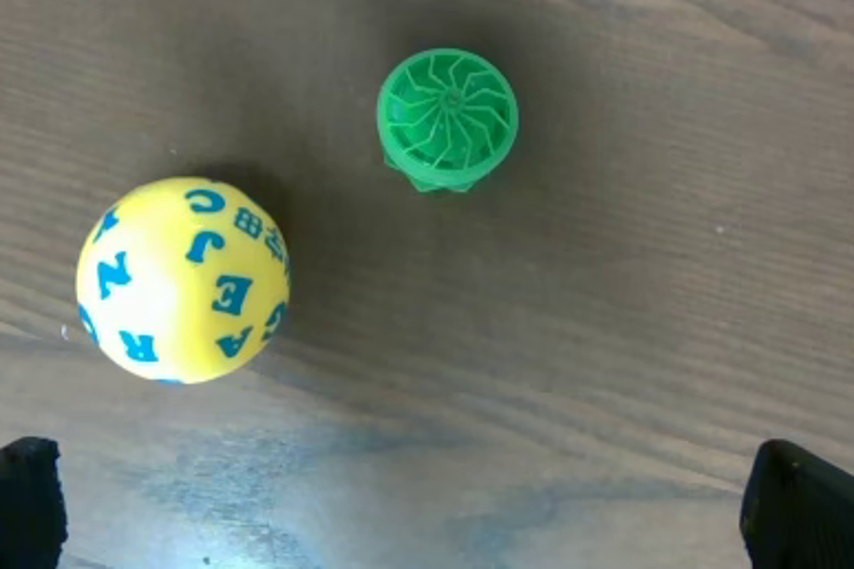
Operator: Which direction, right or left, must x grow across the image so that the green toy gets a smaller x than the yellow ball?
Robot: left
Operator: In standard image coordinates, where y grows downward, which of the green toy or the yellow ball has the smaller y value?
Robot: the green toy
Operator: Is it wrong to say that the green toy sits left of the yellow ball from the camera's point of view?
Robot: yes
